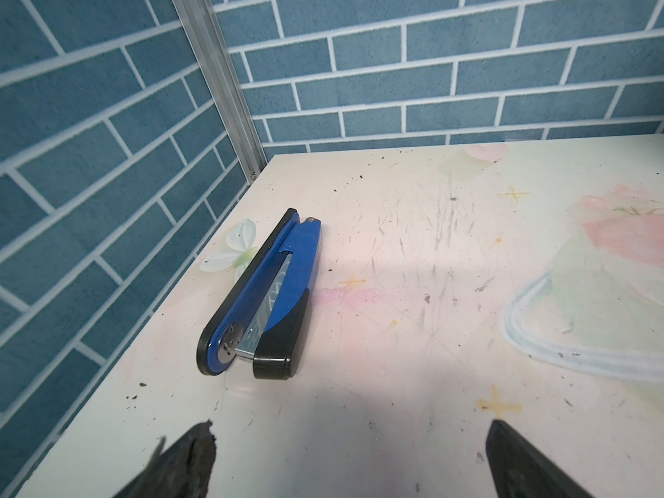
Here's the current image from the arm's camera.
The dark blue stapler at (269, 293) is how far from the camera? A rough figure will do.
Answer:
236 mm
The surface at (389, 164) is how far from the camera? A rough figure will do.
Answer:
375 mm
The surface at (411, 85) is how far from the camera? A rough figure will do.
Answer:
375 mm
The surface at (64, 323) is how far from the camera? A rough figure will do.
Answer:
264 mm
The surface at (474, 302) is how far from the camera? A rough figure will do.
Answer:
204 mm
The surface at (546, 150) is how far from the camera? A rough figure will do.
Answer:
334 mm
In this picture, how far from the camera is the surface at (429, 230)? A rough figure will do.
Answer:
268 mm
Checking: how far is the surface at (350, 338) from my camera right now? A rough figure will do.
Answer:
202 mm
